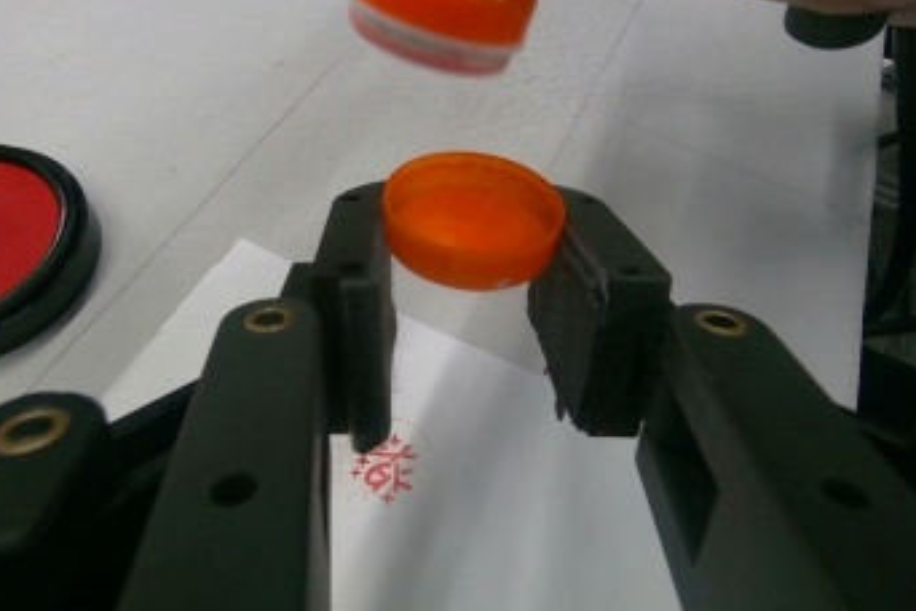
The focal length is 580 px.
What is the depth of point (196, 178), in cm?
18.8
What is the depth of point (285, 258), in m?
0.175
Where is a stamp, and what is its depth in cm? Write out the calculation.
Position in the image: (440, 12)
Edges: (352, 21), (528, 21)
Size in pixels = 528 - 352 = 176 px
Physical size ≈ 2.4 cm
Distance from the camera = focal length × physical size / size in pixels = 580 × 2.4 / 176 = 7.9 cm
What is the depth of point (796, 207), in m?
0.205
